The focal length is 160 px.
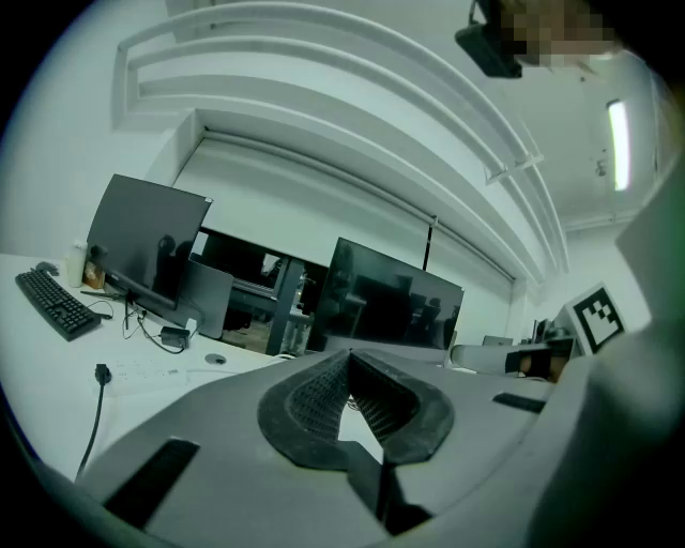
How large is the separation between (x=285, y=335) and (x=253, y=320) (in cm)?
20.5

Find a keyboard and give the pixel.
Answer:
[60,304]

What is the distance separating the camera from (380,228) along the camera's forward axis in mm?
986

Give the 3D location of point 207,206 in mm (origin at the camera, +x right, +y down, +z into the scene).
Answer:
(-416, -199, 379)

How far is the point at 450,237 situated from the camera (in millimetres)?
1191

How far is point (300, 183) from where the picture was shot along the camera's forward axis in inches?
33.07

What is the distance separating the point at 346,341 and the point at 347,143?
0.92 m

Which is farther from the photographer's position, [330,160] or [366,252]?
[330,160]

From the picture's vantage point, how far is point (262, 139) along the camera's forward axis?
728 mm

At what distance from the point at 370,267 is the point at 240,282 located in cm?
72.8

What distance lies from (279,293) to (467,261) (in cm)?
154.3

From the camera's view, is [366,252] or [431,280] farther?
[431,280]

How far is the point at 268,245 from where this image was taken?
0.78 metres

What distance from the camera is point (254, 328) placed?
0.82m

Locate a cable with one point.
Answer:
(100, 412)

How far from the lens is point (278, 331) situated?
806 millimetres

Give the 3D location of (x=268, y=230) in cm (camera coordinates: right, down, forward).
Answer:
(-40.1, -21.6, 78.2)

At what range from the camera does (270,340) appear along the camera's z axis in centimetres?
78.7
